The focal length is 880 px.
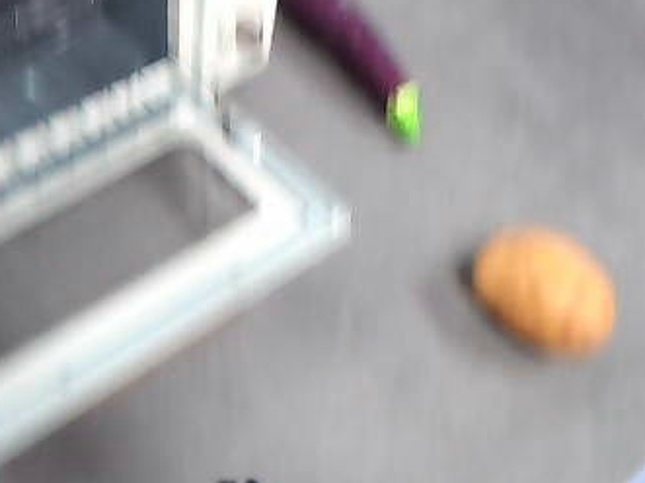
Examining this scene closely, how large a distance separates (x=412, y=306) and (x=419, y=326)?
1.5 cm

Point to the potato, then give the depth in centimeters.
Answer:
[544,285], 56.9 centimeters

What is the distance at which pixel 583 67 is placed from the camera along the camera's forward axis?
2.435 ft

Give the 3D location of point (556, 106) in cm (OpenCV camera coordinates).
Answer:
(17.7, -10.2, 71.4)

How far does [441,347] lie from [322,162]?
164 mm

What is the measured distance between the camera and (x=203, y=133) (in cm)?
61.3

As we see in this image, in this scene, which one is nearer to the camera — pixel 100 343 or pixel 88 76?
pixel 100 343

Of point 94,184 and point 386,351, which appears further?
point 94,184

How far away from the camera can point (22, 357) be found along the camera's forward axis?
1.739ft

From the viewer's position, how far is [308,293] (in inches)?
23.10

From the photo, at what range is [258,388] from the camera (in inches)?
21.33

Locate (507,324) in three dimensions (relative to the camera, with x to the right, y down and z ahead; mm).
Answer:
(120, 55, 589)

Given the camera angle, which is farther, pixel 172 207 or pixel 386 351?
pixel 172 207

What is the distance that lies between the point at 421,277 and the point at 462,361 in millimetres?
66

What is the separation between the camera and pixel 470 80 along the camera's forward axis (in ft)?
2.350

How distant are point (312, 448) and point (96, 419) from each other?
0.432 feet

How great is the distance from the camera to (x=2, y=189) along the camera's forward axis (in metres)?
0.547

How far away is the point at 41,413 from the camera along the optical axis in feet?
1.494
